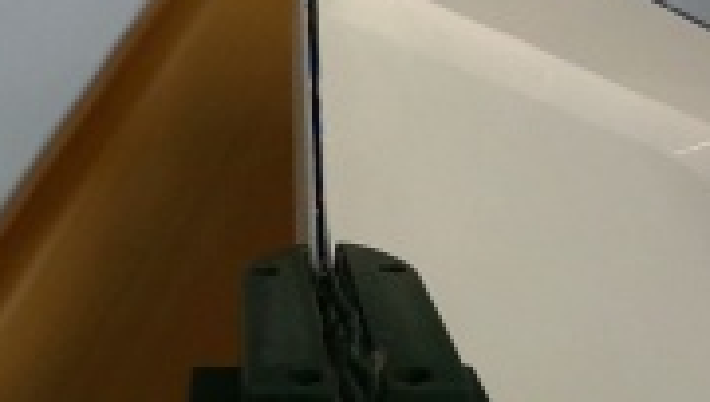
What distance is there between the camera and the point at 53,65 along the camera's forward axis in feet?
0.664

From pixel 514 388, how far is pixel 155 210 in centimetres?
8.6

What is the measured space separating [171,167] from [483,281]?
7.5 centimetres

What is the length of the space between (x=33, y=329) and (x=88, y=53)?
7.2cm

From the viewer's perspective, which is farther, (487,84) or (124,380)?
(487,84)

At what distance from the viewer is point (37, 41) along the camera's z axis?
0.203m

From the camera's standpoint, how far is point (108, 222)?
0.607ft

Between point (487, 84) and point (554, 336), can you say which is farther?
point (487, 84)

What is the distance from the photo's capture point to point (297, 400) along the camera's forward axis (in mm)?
78

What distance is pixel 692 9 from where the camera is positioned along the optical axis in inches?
10.61

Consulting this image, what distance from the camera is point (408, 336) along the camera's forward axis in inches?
3.47

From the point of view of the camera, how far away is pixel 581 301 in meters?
0.184

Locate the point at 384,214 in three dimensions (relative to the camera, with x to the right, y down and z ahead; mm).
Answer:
(5, 3, 171)

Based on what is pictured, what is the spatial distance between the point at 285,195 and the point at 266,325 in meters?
0.112

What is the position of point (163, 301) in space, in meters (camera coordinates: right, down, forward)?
(-0.042, 0.022, 0.181)

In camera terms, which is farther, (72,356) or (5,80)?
(5,80)

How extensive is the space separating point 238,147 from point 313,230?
91 mm

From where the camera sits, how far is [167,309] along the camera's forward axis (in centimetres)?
18.1

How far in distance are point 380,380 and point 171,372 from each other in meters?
0.104

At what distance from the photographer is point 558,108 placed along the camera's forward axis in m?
0.206

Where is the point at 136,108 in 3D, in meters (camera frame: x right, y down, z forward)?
(-0.051, -0.022, 0.199)
